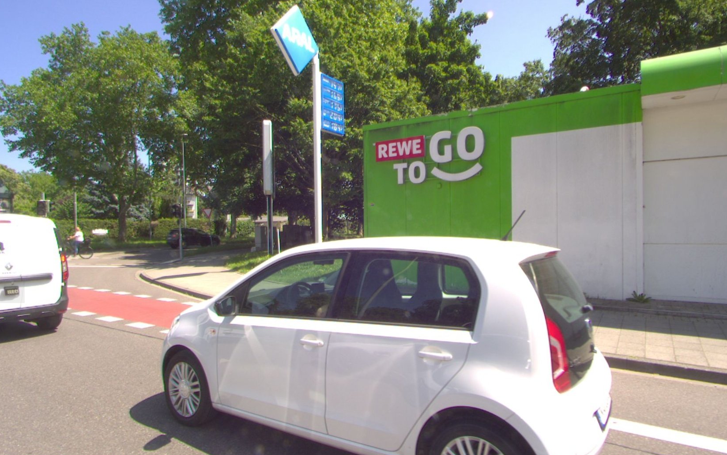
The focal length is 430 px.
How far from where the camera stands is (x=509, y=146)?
28.9 feet

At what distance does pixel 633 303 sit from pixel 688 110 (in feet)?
10.9

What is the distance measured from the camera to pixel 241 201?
2247 centimetres

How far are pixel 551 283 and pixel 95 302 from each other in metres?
9.91

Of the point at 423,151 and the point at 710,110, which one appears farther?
the point at 423,151

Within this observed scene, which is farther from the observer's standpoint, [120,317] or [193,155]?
[193,155]

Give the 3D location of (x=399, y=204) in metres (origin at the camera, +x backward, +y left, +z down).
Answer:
(-10.23, -0.86, -0.51)

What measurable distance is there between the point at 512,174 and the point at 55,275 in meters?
8.18

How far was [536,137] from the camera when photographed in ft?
28.0

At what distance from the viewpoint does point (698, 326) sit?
6.23m

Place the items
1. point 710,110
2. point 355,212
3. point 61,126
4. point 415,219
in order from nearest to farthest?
point 710,110 → point 415,219 → point 355,212 → point 61,126

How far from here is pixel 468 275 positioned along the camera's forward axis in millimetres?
2270

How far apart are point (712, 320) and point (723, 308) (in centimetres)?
76

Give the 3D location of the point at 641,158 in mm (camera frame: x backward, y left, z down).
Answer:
(-7568, -4911, -1165)

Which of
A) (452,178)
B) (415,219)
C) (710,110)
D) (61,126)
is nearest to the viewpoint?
(710,110)

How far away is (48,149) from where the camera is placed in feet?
133

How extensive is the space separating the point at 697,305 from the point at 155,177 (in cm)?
4553

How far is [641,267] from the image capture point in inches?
298

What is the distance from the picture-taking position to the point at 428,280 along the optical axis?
10.4ft

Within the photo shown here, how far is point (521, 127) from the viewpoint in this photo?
28.5 ft

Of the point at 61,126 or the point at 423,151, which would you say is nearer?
the point at 423,151

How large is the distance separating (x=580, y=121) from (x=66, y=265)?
9122mm

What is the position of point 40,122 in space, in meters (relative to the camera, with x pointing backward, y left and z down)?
(-36.35, 26.60, -8.31)
